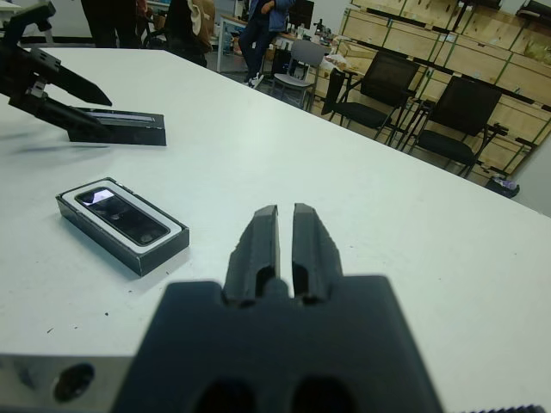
Input: How far is the surface at (428, 354) from me, looking through this camera in centimetres?
Output: 21.0 cm
Input: How far is the surface at (366, 124) from me, looking through this camera in centimetres?
Output: 206.0 cm
Input: How far is the surface at (403, 65) from me, looking through this camera in centimetres?
Output: 219.1 cm
Input: How far is the surface at (430, 200) from me, looking through this camera in centimetres?
Output: 43.7 cm
Input: How far is the surface at (530, 324) from me, looking through this camera in centimetres?
Output: 26.3 cm
Input: How far is the surface at (444, 93) from me, looking through this camera in centimetres?
Output: 207.7 cm
